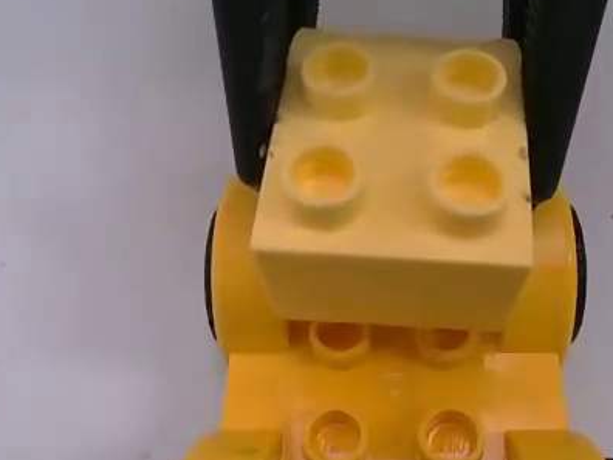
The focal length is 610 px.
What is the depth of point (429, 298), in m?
0.07
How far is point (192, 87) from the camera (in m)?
0.15
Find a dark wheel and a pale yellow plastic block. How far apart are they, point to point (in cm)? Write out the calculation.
Dark wheel: at (579, 233), depth ≈ 10.0 cm
Pale yellow plastic block: at (393, 219), depth ≈ 7.0 cm
Difference across the image ≈ 3.1 cm
Depth difference = 10.0 - 7.0 = 3.0 cm
Total distance = √(difference across the image² + depth difference²) = √(3.1² + 3.0²) = 4.3 cm
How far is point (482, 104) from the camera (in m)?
0.07
